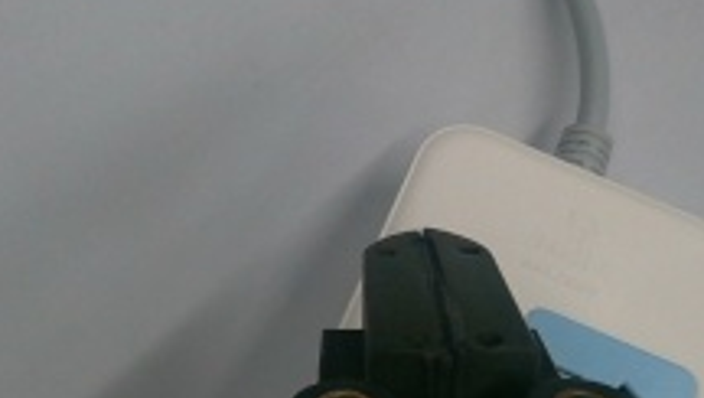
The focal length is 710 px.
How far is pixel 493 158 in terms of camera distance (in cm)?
14.7

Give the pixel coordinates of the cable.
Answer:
[575, 14]

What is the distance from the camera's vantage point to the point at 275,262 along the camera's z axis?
16.2 centimetres

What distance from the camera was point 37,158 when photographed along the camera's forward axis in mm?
168

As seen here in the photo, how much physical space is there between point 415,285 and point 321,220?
77mm

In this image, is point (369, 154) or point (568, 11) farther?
point (568, 11)

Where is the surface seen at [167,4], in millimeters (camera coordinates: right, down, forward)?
(-48, -51, 189)

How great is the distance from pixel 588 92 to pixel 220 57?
98 millimetres

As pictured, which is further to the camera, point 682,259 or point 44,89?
point 44,89

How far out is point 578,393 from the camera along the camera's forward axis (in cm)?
7.3

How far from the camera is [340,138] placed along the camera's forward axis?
178 mm

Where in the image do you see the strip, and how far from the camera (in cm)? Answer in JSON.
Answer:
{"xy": [624, 259], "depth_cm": 14.1}

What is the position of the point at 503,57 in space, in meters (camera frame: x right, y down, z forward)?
(0.041, -0.038, 0.193)

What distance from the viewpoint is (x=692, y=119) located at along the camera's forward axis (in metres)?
0.192

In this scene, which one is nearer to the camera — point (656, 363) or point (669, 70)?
point (656, 363)

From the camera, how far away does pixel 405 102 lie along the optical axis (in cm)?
18.4

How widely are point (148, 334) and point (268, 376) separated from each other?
28 mm

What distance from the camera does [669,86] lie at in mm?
196

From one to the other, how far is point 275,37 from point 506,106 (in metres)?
0.063
